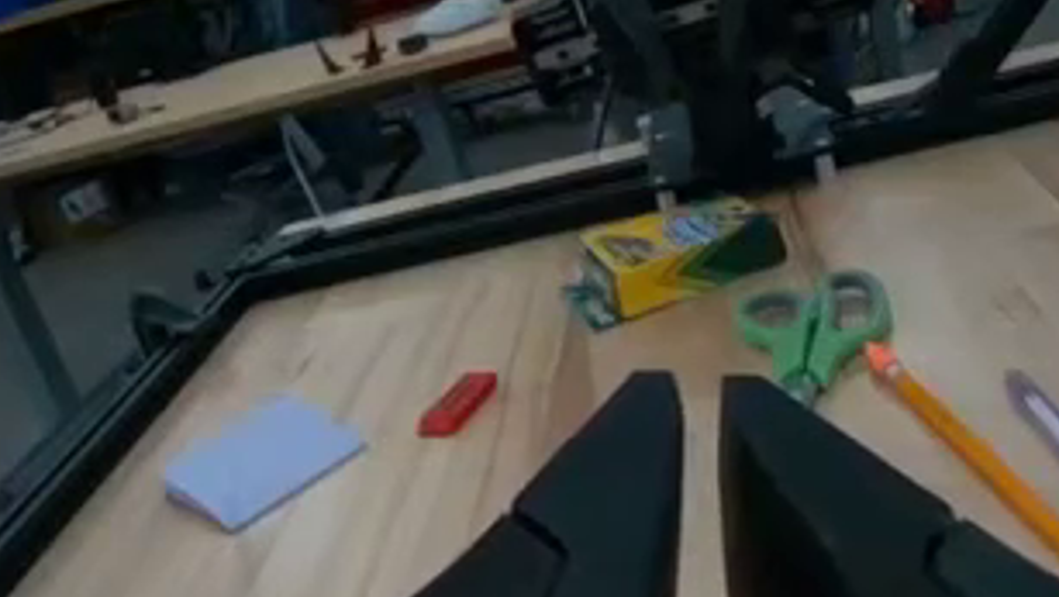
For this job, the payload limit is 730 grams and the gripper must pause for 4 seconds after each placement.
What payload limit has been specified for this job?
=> The specified payload limit is 730 grams.
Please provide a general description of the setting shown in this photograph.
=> The scene shows a workshop with a pale wooden tabletop on which stationery items are spread out. Two dark gripper fingers extend into view from the bottom edge. A second workbench and assorted equipment are visible in the dim background.
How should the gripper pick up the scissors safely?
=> It should grasp them by the handles and keep the blades pointed away from people.
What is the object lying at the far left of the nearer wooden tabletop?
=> A light blue pad of paper
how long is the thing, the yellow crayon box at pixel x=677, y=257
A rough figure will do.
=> 13 centimetres
